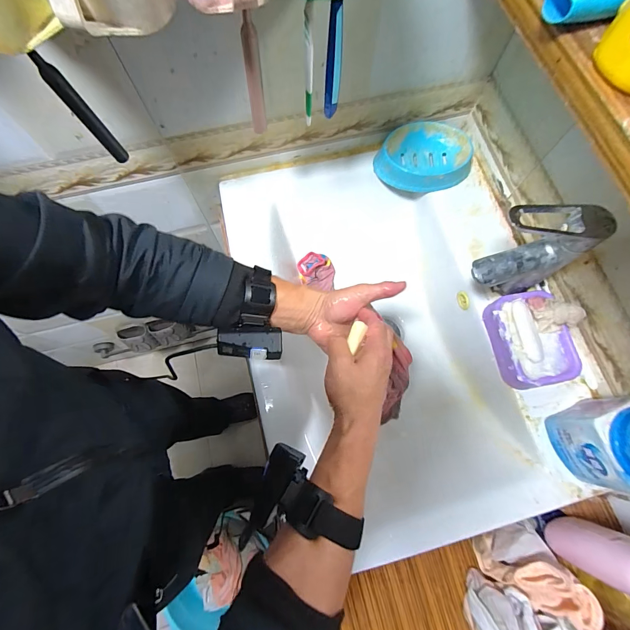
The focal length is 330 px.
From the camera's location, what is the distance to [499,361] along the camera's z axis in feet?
1.493

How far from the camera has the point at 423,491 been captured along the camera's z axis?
0.444 meters

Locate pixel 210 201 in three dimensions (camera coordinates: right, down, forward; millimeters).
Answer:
(-190, -205, 601)

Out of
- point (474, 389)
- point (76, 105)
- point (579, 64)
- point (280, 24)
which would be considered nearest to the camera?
point (579, 64)

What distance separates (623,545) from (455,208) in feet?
1.570

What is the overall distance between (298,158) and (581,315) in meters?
0.477

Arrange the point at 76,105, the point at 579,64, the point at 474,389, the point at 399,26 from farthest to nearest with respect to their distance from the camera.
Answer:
the point at 474,389
the point at 399,26
the point at 76,105
the point at 579,64

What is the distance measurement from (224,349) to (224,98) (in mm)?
327

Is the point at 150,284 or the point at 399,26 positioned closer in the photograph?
the point at 150,284

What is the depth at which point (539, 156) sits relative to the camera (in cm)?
45.9

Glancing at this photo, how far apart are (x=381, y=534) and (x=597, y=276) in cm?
41.9

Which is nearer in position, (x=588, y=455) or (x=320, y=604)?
(x=320, y=604)

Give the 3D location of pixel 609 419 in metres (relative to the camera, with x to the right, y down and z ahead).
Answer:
(0.318, 0.113, 0.358)

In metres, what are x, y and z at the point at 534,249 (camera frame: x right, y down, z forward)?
(0.257, -0.076, 0.388)

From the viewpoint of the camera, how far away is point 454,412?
53.3 centimetres

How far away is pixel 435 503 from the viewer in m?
0.428

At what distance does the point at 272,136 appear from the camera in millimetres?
511

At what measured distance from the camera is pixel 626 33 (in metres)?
0.223

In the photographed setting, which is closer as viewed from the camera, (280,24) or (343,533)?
(343,533)

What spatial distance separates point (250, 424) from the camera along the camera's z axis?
49.20 inches

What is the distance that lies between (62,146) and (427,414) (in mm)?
653

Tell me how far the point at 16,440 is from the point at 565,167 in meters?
0.604

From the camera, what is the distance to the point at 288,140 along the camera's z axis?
0.526m
